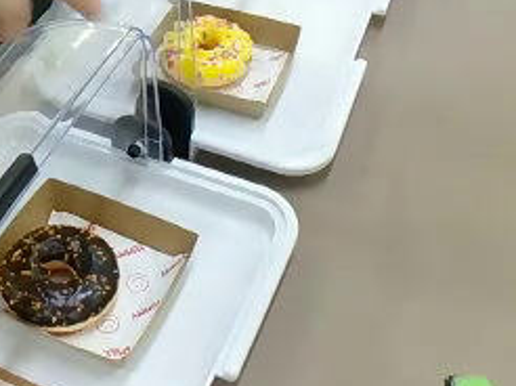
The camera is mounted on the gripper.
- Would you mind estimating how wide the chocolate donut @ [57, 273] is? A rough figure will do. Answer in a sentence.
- Width-wise, the chocolate donut @ [57, 273] comes in at 0.09 meters.
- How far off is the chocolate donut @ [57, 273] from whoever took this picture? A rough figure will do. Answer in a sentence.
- Looking through the camera, the chocolate donut @ [57, 273] is about 0.58 meters away.
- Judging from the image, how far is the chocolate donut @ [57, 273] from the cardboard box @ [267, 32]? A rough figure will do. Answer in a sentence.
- Going straight from the chocolate donut @ [57, 273] to the cardboard box @ [267, 32] covers 0.37 meters.
